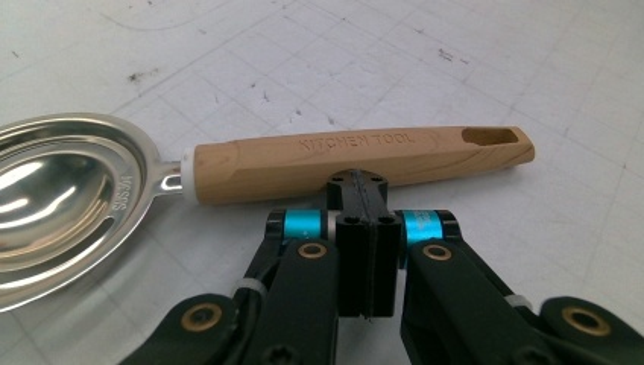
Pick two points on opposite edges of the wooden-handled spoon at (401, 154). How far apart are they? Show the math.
True size ≈ 12.1 cm
Edge pixels: (180, 177), (531, 142)
Apparent size = √((531 − 180)² + (177 − 142)²) = 353 px
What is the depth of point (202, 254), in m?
0.105
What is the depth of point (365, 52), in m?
0.163
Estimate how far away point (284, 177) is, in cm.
10.0
